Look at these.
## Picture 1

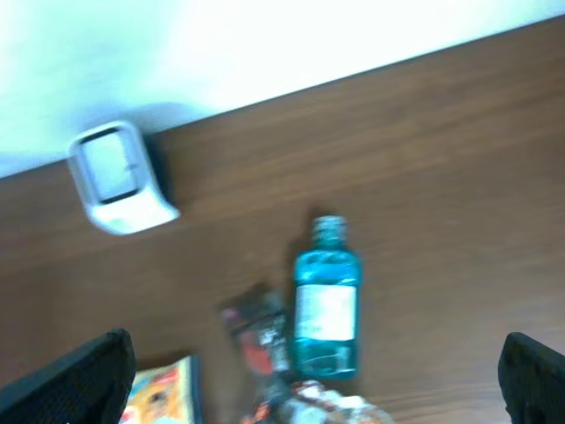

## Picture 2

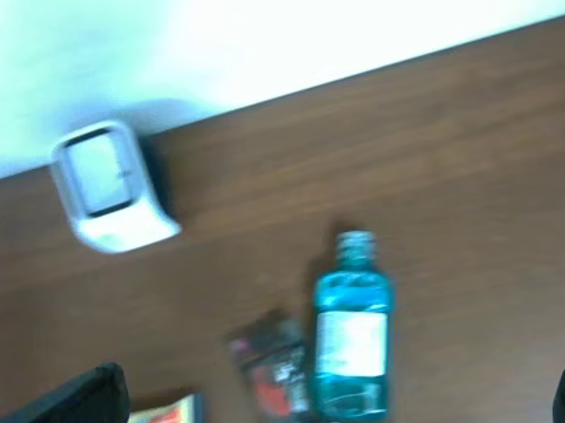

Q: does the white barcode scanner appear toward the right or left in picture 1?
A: left
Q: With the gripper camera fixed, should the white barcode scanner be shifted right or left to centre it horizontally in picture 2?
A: right
